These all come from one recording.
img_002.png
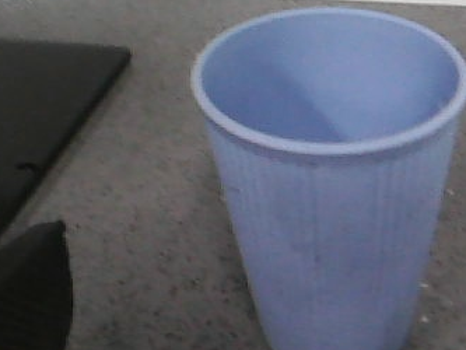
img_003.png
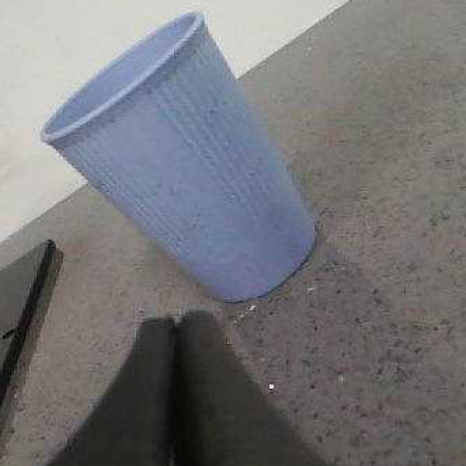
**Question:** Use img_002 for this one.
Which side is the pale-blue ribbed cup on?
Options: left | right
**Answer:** right

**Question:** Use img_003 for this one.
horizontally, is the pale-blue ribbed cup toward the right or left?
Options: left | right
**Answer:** left

